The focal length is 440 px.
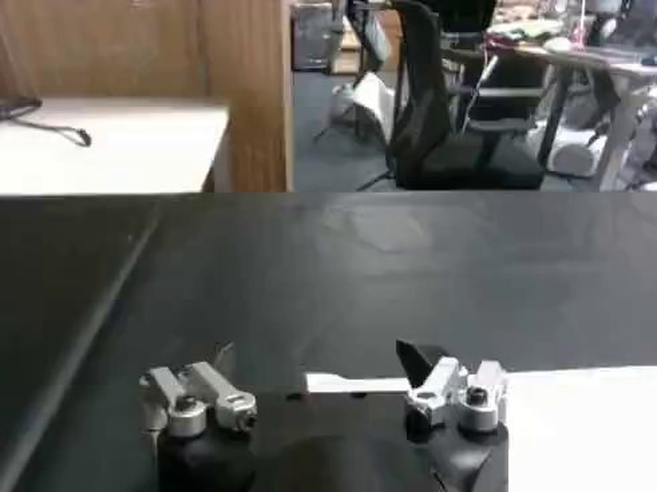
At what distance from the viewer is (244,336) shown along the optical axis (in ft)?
1.079

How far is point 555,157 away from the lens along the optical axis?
292.0 centimetres

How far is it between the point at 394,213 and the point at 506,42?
6.942ft

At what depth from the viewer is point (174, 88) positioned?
116.5 cm

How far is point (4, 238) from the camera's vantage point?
1.445 ft

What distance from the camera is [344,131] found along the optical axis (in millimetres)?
3859

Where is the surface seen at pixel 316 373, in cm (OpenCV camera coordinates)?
(-0.9, 8.7, 30.2)

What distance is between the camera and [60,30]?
1084 mm

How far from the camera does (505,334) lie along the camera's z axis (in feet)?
1.131

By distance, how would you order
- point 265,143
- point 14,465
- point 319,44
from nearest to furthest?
1. point 14,465
2. point 265,143
3. point 319,44

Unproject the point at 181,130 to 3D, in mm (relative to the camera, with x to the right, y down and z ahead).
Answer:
(-289, -227, 845)

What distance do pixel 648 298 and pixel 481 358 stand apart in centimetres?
17.9

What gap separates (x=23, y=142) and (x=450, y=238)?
75.1cm

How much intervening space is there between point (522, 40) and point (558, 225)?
205.9cm

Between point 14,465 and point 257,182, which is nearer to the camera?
point 14,465

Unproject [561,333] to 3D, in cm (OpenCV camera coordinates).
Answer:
(17.7, 6.7, 34.9)

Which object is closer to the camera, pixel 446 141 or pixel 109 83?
pixel 109 83

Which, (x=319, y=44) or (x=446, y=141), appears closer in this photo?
(x=446, y=141)

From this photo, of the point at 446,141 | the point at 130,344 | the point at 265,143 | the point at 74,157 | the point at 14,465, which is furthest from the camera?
the point at 446,141

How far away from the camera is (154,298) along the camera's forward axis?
362 mm

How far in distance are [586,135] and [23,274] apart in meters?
3.262

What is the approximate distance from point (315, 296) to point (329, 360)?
0.074 meters

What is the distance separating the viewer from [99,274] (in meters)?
0.389
